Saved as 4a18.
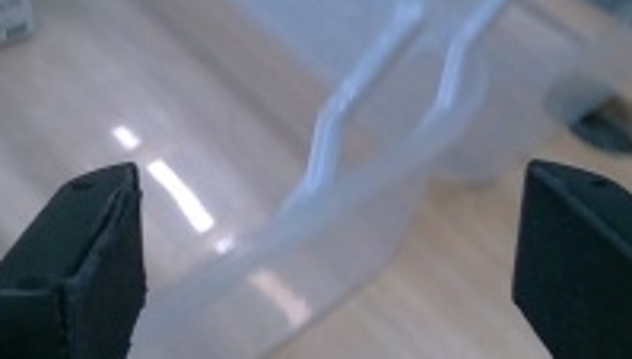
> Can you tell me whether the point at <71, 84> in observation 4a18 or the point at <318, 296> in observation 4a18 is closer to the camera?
the point at <318, 296> in observation 4a18
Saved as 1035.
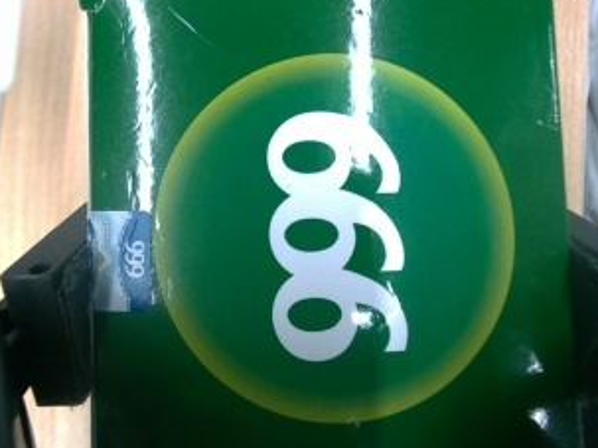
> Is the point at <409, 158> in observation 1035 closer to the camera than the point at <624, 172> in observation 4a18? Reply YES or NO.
YES
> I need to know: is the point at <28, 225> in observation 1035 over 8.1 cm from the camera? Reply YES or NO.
YES
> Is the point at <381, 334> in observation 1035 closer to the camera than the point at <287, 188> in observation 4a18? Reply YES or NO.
YES
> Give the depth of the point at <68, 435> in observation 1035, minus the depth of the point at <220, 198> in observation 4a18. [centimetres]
-16.5 cm
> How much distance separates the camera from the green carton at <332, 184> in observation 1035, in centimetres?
7.2 cm
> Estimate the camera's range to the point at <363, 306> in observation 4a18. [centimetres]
28.6 cm
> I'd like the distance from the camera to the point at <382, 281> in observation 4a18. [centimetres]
29.5 cm
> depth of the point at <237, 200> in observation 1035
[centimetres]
7.2 cm
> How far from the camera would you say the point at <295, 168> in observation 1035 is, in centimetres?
7.2 cm
